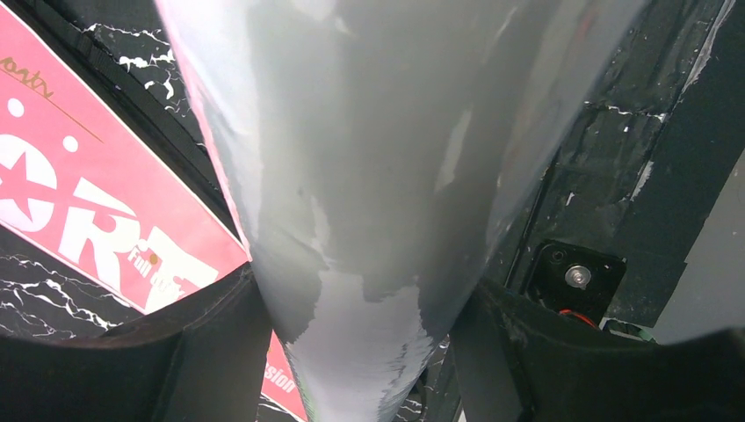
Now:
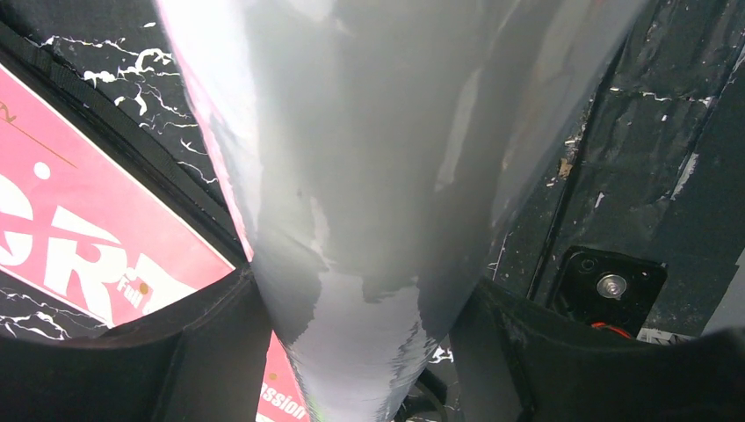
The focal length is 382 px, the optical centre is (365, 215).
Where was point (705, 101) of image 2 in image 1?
[660, 117]
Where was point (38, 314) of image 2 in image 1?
[47, 281]
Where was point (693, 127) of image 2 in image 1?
[650, 139]
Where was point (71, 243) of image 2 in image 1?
[89, 213]
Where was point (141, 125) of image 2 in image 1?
[166, 108]
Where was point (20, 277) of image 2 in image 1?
[36, 243]
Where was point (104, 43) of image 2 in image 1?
[141, 32]
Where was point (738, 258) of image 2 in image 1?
[686, 256]
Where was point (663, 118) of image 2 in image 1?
[625, 129]
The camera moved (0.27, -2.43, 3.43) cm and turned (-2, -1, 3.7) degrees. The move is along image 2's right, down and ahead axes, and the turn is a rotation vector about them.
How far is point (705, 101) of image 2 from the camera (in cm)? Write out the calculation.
In image 1: (660, 117)
Lens distortion: small
Corrected for the turn = (660, 117) rotated by (2, 1, -3.7) degrees = (666, 82)
Shift in x = 666 - 705 = -39 px
Pixels from centre = 666 - 365 = 301 px
Depth = (focal length * move right - pixels from centre * move ahead) / shift = (382 * 0.27 - 301 * 3.43) / (-39) = (103.14 - 1032.43) / (-39) = -929.29 / (-39) = 23.8 cm
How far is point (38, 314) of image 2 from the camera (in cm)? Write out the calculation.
In image 1: (47, 281)
Lens distortion: small
Corrected for the turn = (47, 281) rotated by (2, 1, -3.7) degrees = (64, 286)
Shift in y = 286 - 314 = -28 px
Pixels from centre = 286 - 215 = 71 px
Depth = (focal length * move down - pixels from centre * move ahead) / shift = (382 * (-2.43) - 71 * 3.43) / (-28) = (-928.26 - 243.53) / (-28) = -1171.79 / (-28) = 41.8 cm
